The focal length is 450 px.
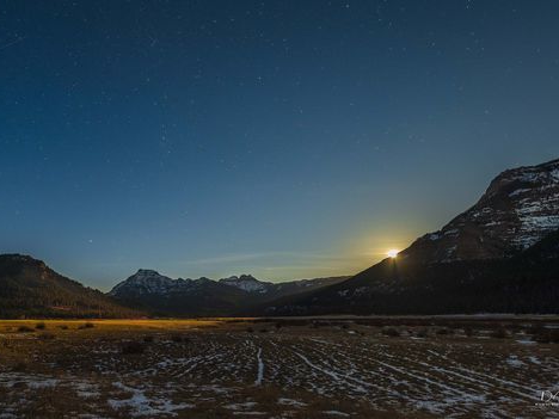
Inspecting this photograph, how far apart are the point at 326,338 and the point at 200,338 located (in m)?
16.2

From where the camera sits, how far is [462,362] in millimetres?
28358

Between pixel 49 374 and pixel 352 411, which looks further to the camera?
pixel 49 374

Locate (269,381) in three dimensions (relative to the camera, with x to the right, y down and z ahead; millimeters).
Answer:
(-538, 8557, 22349)

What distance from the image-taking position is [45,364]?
29450mm

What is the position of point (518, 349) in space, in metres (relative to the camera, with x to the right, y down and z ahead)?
(17.51, 10.30, 34.51)

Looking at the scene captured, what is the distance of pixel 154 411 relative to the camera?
1318 centimetres

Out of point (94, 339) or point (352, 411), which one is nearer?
point (352, 411)

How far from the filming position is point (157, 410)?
1340cm

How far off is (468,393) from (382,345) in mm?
22846

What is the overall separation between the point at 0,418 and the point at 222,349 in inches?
1208

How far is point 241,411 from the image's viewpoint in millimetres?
13588

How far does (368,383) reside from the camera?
21.4 meters

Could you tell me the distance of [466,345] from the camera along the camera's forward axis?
38.7 meters

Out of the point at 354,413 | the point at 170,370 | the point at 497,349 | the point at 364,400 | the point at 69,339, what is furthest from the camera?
the point at 69,339

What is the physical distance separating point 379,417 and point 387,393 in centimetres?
575

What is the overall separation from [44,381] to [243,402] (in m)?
10.1

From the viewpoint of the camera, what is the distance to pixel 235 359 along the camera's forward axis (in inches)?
1255

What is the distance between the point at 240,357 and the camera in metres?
33.4

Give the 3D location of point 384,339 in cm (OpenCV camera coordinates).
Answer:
(1093, 1378, 4845)

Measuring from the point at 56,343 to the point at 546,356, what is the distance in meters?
45.3

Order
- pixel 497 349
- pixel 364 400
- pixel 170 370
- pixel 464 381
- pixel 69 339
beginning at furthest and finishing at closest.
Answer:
pixel 69 339 → pixel 497 349 → pixel 170 370 → pixel 464 381 → pixel 364 400

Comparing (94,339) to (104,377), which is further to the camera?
(94,339)
